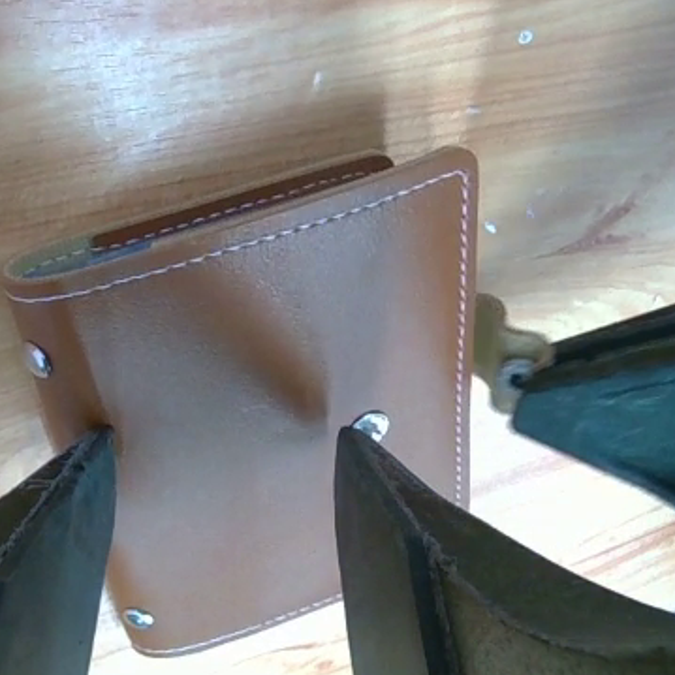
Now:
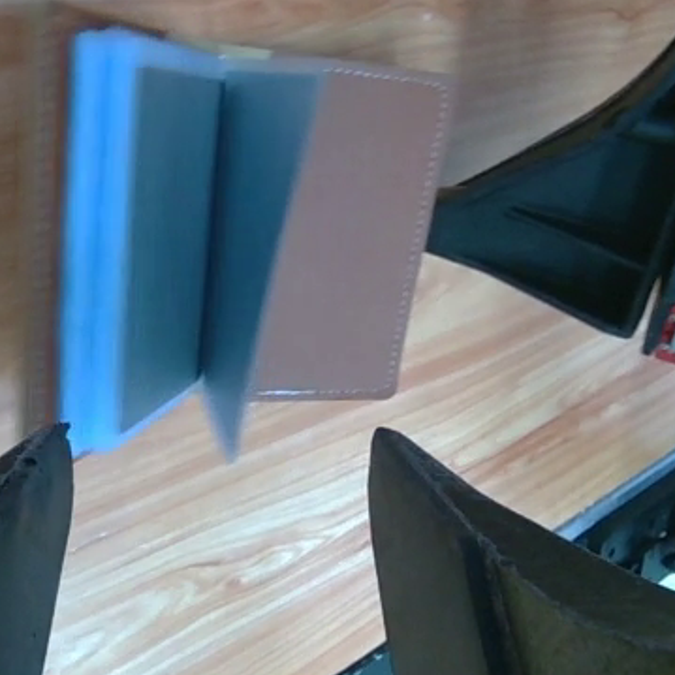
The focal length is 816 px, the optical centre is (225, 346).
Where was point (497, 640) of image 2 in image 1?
on the gripper
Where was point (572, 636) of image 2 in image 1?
on the gripper
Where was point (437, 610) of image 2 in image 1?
on the gripper
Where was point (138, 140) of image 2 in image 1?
moved
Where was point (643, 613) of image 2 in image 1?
on the gripper
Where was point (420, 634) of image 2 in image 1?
on the gripper
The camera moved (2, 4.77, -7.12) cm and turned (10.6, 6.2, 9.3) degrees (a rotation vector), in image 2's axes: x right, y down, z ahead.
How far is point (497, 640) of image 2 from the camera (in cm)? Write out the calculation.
Match in image 1: it moves with the camera, so can't triangulate
Depth ~ 8.0 cm
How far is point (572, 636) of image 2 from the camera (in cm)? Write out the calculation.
Match in image 1: it moves with the camera, so can't triangulate
Depth ~ 6.4 cm
